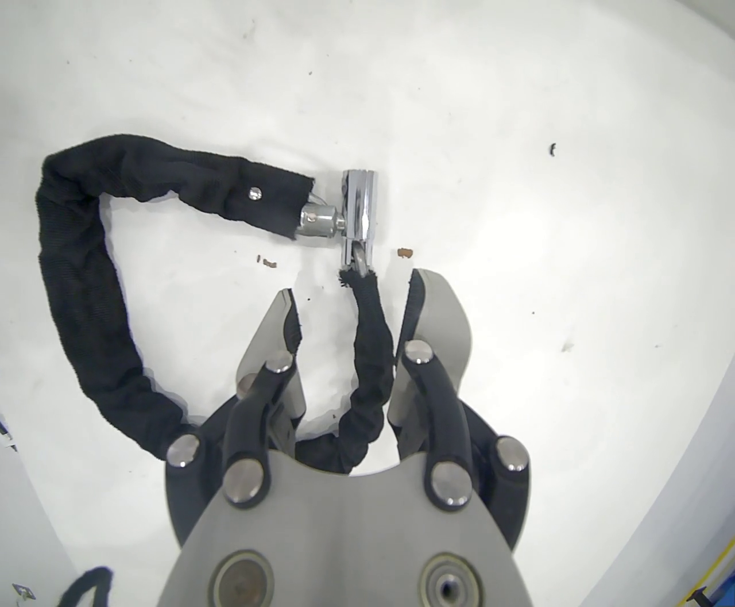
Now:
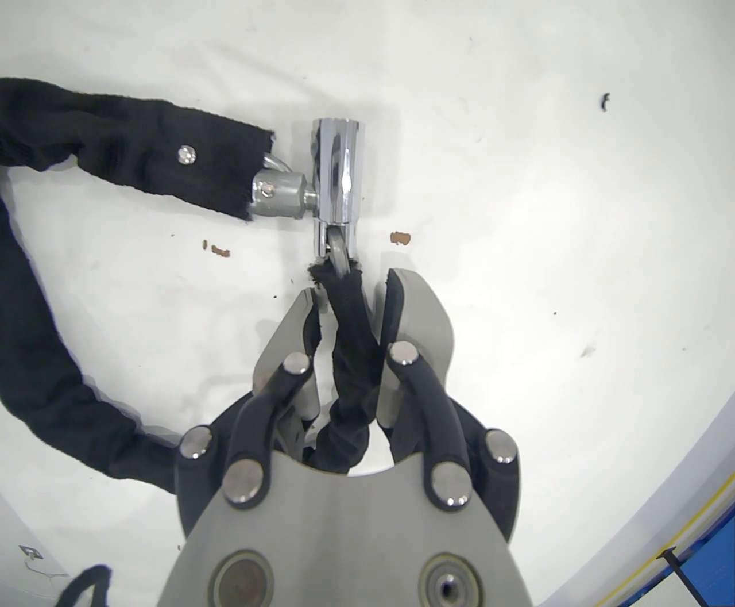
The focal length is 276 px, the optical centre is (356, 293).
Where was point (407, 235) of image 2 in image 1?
[410, 251]
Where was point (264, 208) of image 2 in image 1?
[308, 229]
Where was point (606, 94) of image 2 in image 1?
[553, 144]
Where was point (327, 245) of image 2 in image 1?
[352, 256]
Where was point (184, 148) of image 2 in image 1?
[253, 189]
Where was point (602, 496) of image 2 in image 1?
[604, 499]
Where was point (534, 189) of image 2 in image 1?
[505, 215]
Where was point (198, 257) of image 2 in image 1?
[253, 268]
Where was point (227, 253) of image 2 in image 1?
[275, 264]
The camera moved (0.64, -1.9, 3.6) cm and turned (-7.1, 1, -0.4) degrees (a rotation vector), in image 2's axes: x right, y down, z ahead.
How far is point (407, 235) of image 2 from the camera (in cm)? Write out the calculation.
Match in image 1: (410, 251)
Lens distortion: small
Corrected for the turn = (410, 251) rotated by (7.1, -1, 0.4) degrees = (407, 216)
Parallax in y = 216 - 235 = -19 px
Pixels from centre = 216 - 293 = -77 px
Depth = (focal length * move down - pixels from centre * move ahead) / parallax = (276 * (-1.9) - (-77) * 3.6) / (-19) = (-524.4 - (-277.2)) / (-19) = -247.2 / (-19) = 13.0 cm
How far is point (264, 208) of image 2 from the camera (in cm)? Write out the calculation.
Match in image 1: (308, 229)
Lens distortion: small
Corrected for the turn = (308, 229) rotated by (7.1, -1, 0.4) degrees = (302, 191)
Parallax in x = 302 - 264 = 38 px
Pixels from centre = 302 - 356 = -54 px
Depth = (focal length * move right - pixels from centre * move ahead) / parallax = (276 * 0.64 - (-54) * 3.6) / 38 = (176.64 - (-194.4)) / 38 = 371.04 / 38 = 9.8 cm
